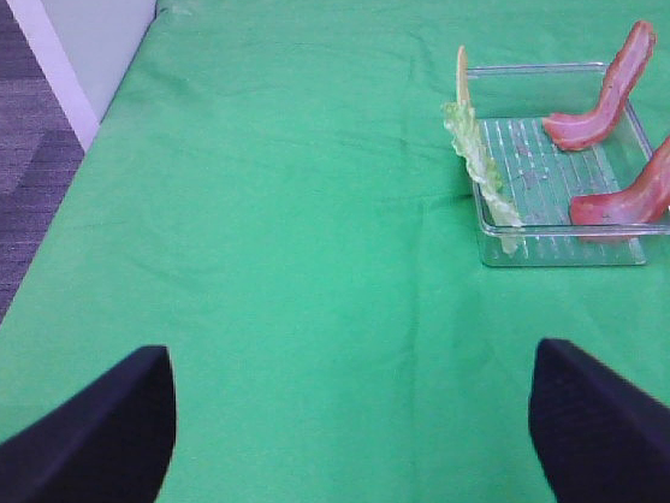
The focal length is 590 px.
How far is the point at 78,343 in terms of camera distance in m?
0.422

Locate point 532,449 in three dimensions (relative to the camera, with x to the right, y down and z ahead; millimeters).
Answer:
(117, 117, 356)

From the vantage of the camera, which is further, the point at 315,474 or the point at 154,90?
the point at 154,90

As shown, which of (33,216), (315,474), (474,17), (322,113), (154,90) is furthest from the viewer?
(33,216)

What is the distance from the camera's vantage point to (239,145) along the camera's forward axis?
54.5 cm

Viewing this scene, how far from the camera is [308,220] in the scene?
481mm

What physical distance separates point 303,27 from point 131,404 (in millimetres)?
631

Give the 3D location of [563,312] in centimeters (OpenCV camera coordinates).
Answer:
(15.9, 4.2, 41.3)

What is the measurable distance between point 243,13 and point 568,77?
1.246ft

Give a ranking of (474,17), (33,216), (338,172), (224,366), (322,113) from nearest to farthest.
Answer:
(224,366)
(338,172)
(322,113)
(474,17)
(33,216)

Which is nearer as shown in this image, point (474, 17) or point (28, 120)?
point (474, 17)

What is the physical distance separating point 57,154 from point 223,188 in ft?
4.557

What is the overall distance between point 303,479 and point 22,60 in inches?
82.52

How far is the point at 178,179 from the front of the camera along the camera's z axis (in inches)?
20.48

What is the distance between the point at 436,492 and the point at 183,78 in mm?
469

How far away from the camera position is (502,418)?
0.369 metres

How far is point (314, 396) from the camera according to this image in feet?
1.267

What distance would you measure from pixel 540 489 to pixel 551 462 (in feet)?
0.856

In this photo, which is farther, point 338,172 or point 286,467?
point 338,172

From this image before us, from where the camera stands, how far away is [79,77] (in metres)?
0.551

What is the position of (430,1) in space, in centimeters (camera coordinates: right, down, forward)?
(11.1, -29.2, 68.4)

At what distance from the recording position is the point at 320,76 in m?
0.604

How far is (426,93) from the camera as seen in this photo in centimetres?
57.6
